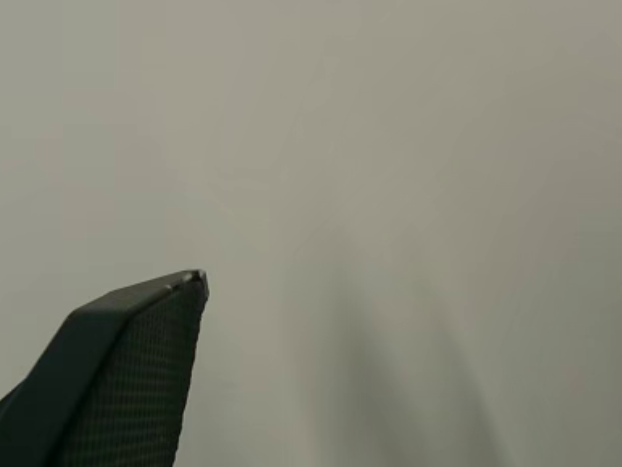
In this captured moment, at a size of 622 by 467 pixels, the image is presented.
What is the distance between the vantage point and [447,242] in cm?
16.7

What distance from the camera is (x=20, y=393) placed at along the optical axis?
6.5 centimetres

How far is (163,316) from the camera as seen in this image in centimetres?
8.5

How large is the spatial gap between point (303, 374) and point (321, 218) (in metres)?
0.044

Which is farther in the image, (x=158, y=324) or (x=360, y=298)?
(x=360, y=298)

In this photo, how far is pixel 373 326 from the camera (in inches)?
6.33

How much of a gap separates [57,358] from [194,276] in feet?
0.113

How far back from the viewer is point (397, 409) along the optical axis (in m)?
0.150

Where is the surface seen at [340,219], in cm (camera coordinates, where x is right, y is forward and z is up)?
(0.8, 17.6, 0.3)

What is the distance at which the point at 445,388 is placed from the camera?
150 millimetres

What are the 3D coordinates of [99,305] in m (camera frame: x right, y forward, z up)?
(-0.026, 0.080, -0.009)

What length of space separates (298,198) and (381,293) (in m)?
0.037

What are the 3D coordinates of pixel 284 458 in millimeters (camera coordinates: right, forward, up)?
(-6, 149, -53)

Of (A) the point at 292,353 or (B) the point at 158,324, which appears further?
(A) the point at 292,353

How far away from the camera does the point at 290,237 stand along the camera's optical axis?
0.578 ft

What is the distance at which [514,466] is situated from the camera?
0.454 ft

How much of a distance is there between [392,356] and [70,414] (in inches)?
4.12

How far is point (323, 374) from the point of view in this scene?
0.157 meters
